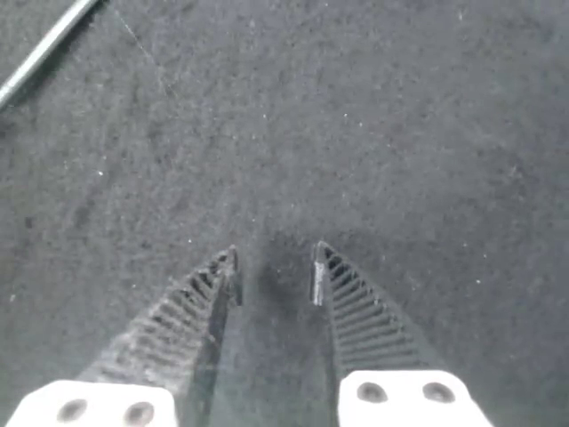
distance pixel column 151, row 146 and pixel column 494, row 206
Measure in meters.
0.113
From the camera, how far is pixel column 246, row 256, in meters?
0.133
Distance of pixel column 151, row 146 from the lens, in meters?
0.137
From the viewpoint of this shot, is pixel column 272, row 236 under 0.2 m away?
yes
